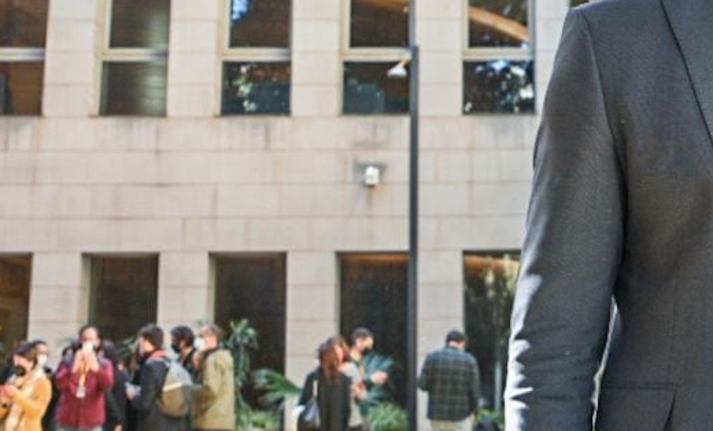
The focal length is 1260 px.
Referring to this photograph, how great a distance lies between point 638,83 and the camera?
195cm

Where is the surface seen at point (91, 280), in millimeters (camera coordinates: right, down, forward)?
(-4222, 1028, 20439)

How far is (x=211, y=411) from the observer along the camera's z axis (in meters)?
13.3

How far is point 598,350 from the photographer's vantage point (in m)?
1.90

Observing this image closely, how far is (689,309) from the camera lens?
1820 mm

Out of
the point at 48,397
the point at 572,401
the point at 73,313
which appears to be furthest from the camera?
the point at 73,313

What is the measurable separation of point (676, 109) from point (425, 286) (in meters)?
17.8

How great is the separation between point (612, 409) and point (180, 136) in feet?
61.6

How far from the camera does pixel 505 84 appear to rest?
20.5 metres

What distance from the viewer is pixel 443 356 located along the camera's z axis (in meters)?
14.3

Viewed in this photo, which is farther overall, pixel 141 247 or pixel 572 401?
pixel 141 247

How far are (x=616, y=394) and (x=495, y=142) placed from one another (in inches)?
718

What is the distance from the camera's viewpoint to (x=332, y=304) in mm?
19760

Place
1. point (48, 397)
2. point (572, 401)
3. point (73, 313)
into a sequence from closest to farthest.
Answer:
1. point (572, 401)
2. point (48, 397)
3. point (73, 313)

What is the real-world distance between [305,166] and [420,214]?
2000 mm

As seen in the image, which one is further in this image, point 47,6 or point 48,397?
point 47,6

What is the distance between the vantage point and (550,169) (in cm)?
195

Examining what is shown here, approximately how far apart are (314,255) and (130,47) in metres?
4.75

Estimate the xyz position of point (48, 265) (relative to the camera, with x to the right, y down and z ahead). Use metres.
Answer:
(-4.83, 0.77, 20.15)

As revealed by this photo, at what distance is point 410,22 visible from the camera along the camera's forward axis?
2064cm

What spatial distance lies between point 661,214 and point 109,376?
11398mm

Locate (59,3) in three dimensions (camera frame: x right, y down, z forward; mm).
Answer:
(-4841, -3463, 20678)
